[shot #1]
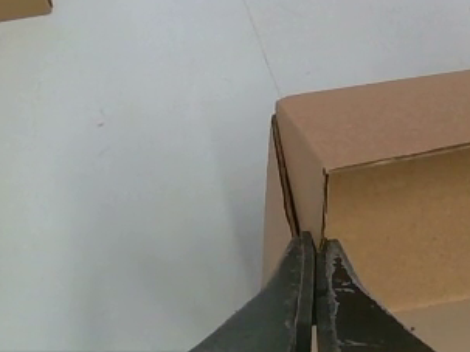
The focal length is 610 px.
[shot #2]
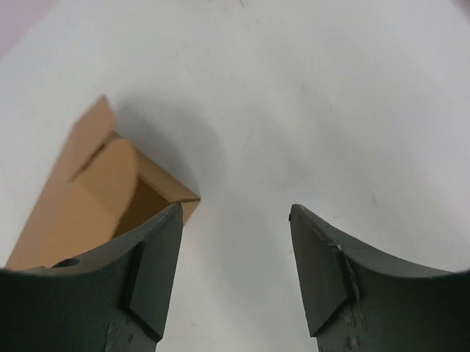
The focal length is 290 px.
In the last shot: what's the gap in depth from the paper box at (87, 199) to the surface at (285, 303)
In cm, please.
~9.6 centimeters
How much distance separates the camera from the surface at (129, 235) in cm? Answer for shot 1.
~35.2 centimeters
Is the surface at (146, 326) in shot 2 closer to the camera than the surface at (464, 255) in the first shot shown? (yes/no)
yes
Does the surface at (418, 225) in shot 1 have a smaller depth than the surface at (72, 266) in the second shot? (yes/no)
no
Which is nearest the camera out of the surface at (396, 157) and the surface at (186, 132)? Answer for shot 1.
the surface at (396, 157)
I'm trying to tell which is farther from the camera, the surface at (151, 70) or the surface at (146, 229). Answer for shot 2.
the surface at (151, 70)
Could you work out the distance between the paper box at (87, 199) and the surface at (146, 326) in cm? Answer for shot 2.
~17.0 centimeters
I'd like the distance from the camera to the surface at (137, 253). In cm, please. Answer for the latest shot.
~8.7 centimeters
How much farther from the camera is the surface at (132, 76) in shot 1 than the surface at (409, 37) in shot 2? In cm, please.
9.7 centimeters
